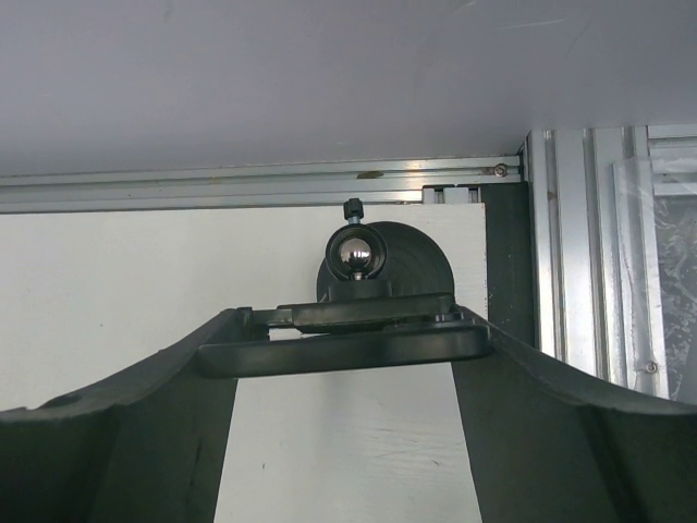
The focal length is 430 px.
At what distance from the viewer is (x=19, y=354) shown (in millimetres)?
401

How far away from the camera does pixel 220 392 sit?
121 millimetres

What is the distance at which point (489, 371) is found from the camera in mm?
105

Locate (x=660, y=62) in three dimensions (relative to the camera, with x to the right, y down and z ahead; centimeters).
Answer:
(19.2, -12.7, 26.1)

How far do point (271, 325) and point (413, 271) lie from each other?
0.20 metres

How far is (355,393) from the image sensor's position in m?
0.34

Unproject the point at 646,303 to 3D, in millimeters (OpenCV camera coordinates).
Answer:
(222, 27, 316)

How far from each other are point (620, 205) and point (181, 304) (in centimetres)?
37.5

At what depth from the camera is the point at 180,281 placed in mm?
384

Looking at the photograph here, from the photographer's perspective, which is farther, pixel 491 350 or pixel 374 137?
pixel 374 137

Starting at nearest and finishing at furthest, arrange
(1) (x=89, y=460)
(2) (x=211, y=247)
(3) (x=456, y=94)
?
(1) (x=89, y=460) → (3) (x=456, y=94) → (2) (x=211, y=247)

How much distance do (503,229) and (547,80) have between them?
0.381ft

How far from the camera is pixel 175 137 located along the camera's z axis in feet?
1.22

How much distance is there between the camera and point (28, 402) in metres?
0.39

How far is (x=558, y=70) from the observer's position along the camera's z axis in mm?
270

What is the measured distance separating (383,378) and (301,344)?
249 millimetres

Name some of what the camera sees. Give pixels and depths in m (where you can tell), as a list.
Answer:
- polished metal ball (357, 256): 0.181 m
- phone (343, 349): 0.106 m
- brushed aluminium rail (218, 185): 0.409 m
- stand (383, 262)
- flat cradle plate (370, 315): 0.137 m
